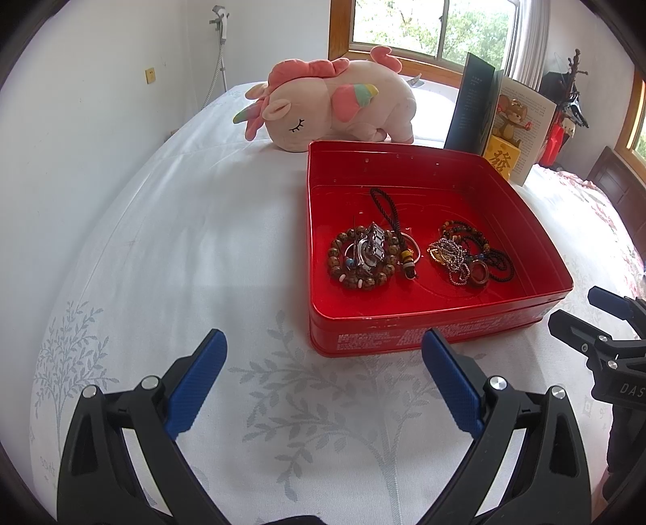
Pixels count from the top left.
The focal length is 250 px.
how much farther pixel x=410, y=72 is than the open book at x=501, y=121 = 101 centimeters.
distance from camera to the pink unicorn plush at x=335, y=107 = 31 centimeters.
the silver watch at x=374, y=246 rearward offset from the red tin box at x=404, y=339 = 6 centimeters.
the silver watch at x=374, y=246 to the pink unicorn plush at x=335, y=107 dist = 23 centimeters.
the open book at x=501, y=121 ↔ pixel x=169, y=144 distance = 70 centimeters.
